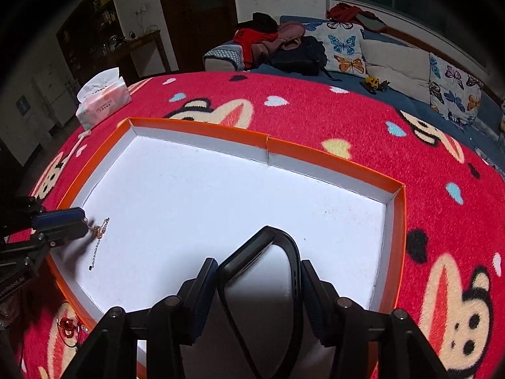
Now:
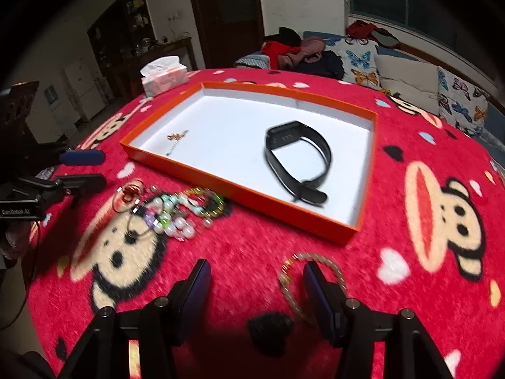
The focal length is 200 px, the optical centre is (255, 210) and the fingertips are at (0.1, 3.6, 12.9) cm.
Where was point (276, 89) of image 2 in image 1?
[234, 131]
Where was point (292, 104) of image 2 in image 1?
[260, 157]
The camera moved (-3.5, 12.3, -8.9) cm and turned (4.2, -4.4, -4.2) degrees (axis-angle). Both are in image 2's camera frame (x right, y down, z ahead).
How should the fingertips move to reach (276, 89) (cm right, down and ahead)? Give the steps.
Match in image 1: (234, 131)
Lens distortion: too large to triangulate
Depth by eye ≈ 25.8 cm
Right of the camera ≈ 3.1 cm
Down from the camera ≈ -18.0 cm
Offset = (right, down, depth) - fingertips = (3.1, -18.0, 25.8) - (0.1, 3.6, 12.9) = (3.0, -21.6, 12.9) cm
Between the fingers? no
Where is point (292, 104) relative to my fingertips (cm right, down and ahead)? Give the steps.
Match in image 1: (260, 157)
Lens distortion: too large to triangulate
Depth by eye ≈ 26.3 cm
Right of the camera ≈ 5.4 cm
Down from the camera ≈ -15.7 cm
Offset = (right, down, depth) - fingertips = (5.4, -15.7, 26.3) - (0.1, 3.6, 12.9) = (5.3, -19.3, 13.4) cm
Between the fingers? no
